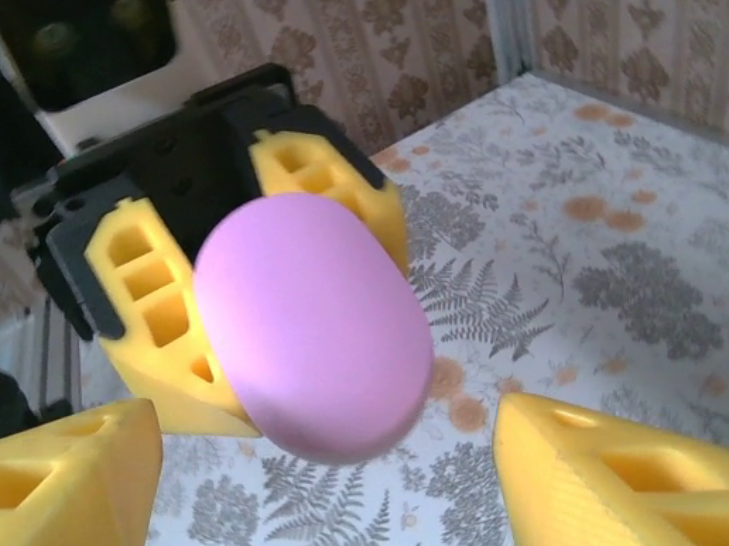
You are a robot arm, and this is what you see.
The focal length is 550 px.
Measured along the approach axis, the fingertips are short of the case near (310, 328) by 1.4 cm.
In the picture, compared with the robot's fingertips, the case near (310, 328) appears higher.
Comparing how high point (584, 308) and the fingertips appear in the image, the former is higher.
